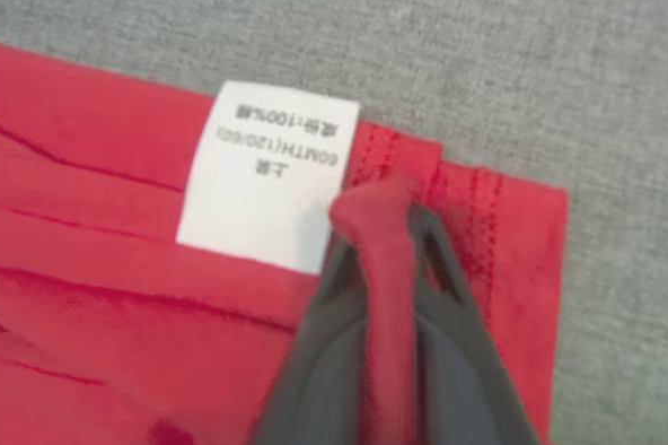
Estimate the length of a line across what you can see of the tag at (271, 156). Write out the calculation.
Real size: about 3.2 cm
Endpoints: (248, 257), (288, 88)
Apparent size = sqrt((288 - 248)^2 + (257 - 88)^2) = 174 px
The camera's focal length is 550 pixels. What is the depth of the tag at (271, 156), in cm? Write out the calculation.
Depth = focal length * real size / apparent size = 550 * 3.2 / 174 = 10.1 cm
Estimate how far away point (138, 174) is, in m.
0.105
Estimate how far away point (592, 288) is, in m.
0.103
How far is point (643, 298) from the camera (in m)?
0.102
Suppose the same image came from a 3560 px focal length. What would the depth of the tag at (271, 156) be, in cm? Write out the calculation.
Depth = focal length * real size / apparent size = 3560 * 3.2 / 174 = 65.5 cm
